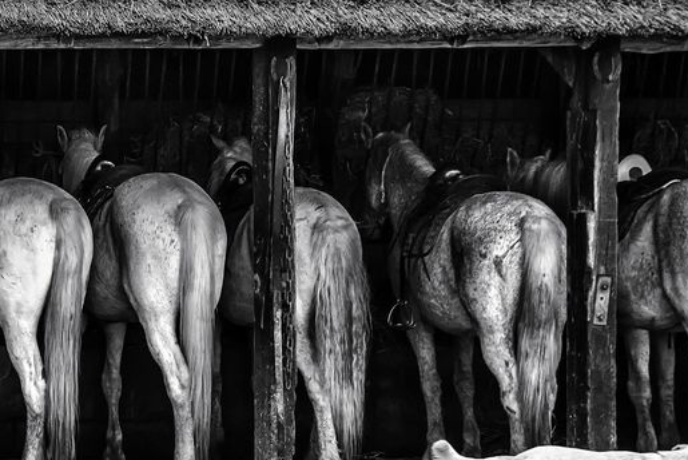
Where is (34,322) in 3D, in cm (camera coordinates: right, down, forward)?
(-178, 53, 951)

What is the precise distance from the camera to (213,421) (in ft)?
35.2

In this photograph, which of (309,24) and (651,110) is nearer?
(309,24)

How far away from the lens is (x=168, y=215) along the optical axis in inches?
383

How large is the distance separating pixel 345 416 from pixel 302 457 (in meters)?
1.15

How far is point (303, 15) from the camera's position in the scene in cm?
865

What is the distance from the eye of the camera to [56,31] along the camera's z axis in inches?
332

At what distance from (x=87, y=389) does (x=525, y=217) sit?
10.8ft

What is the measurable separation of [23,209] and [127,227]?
652 mm

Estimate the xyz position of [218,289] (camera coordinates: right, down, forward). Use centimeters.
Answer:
(-74, 35, 980)

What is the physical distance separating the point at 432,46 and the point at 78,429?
12.0ft

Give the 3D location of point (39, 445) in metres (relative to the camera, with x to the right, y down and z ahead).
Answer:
(-1.76, 1.25, 9.58)

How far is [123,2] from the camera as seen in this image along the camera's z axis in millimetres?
8590

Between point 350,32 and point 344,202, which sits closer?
point 350,32

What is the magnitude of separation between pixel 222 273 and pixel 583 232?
2113 mm

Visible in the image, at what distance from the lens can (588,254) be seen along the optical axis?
9257mm

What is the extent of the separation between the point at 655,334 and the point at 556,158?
132 cm

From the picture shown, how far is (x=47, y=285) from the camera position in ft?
31.2

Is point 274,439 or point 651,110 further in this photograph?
point 651,110

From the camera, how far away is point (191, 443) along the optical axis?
982cm

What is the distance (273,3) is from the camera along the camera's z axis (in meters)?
8.72
